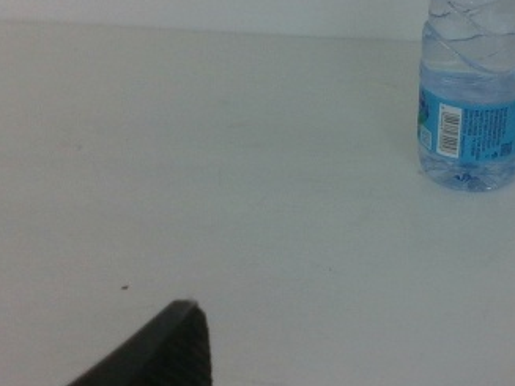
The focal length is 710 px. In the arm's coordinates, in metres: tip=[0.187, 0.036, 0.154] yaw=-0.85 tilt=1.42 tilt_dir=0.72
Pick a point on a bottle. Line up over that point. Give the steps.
Bottle: pixel (476, 44)
Where the gripper would land: below the picture
Gap right in the picture ~ 0.054 m
Gap up in the picture ~ 0.271 m
Picture right, in the arm's axes = (cos(yaw), sin(yaw)) = (cos(-0.85), sin(-0.85)) = (0.660, -0.751)
Picture up, in the arm's axes = (-sin(yaw), cos(yaw)) = (0.751, 0.660)
Move = gap right * picture right + gap up * picture up = 0.054 * (0.660, -0.751) + 0.271 * (0.751, 0.660) = (0.239, 0.138) m
Goal = tip + move = (0.187, 0.036) + (0.239, 0.138) = (0.426, 0.174) m
Distance to move = sqrt(0.239**2 + 0.138**2) = 0.276 m
Lined up before the move (within 0.02 m)? 0.276 >= 0.02, so no
